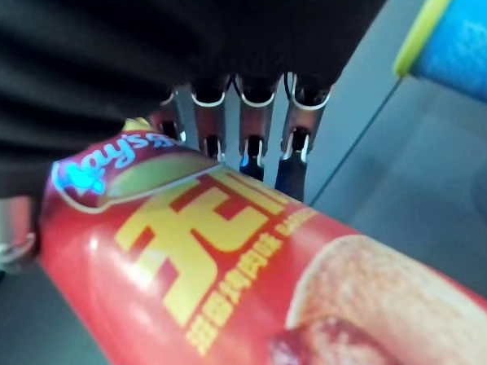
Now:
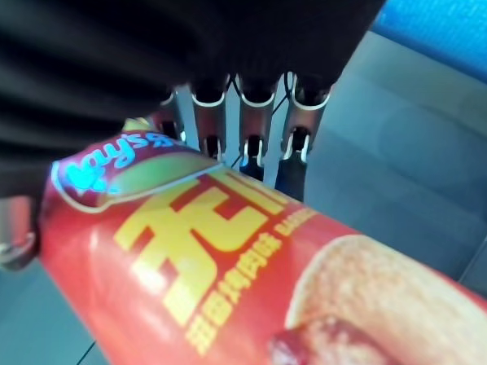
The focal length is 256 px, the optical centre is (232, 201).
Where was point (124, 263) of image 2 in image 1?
moved
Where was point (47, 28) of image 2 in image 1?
on the gripper
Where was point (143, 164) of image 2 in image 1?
moved
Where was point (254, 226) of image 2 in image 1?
moved
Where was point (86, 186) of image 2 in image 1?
moved
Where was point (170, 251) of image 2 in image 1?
moved
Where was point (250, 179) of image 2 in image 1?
on the gripper
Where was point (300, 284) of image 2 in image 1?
moved
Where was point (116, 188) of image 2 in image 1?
moved
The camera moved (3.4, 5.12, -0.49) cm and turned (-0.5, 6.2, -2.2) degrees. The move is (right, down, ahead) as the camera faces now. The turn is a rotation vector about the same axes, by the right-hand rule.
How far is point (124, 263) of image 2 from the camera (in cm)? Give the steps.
Match in image 1: it moved, so can't triangulate
Depth by eye ≈ 6.9 cm
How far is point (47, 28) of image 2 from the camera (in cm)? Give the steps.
Match in image 1: it moves with the camera, so can't triangulate
Depth by eye ≈ 4.0 cm
